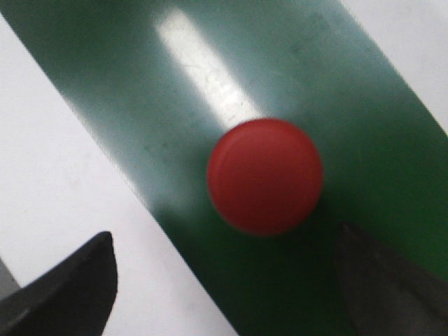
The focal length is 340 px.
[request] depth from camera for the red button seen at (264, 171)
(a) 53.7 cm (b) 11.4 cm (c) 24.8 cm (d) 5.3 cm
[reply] (b) 11.4 cm
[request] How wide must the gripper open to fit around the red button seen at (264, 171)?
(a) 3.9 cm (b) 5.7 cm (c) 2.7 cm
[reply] (a) 3.9 cm
